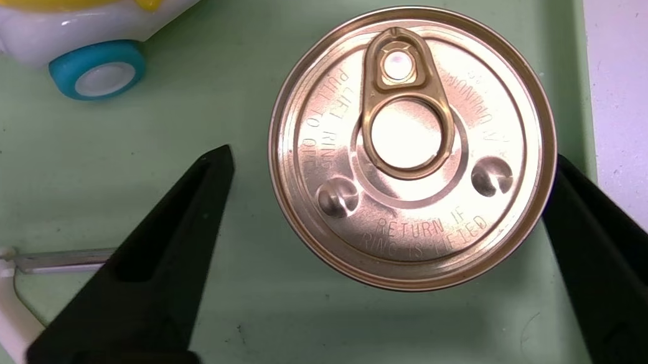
[request] How wide does the hand have to open to take the gold-lidded tin can near x=413, y=139? I need it in mm. Reply in plain English.
[reply] 67 mm or so.
[request] How far is the gold-lidded tin can near x=413, y=139 from where the picture was taken? I need it in mm. Reply in plain English.
[reply] Depth: 96 mm.
